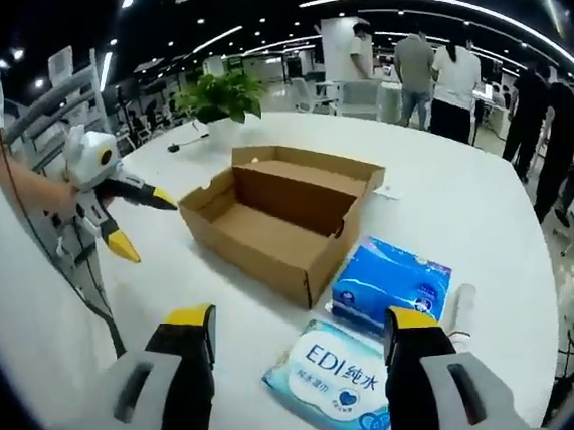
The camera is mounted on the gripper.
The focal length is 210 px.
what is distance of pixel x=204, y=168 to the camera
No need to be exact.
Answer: 0.70 m
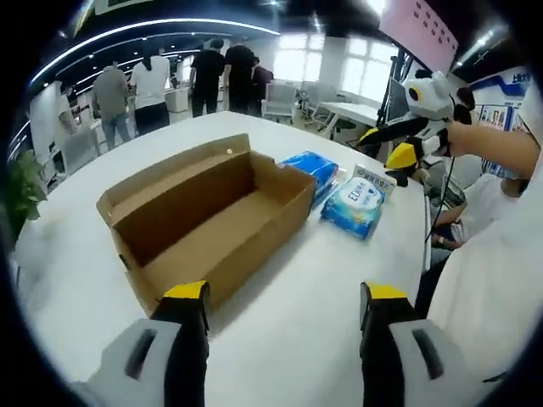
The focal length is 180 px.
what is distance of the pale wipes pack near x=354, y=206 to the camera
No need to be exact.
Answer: 0.30 m
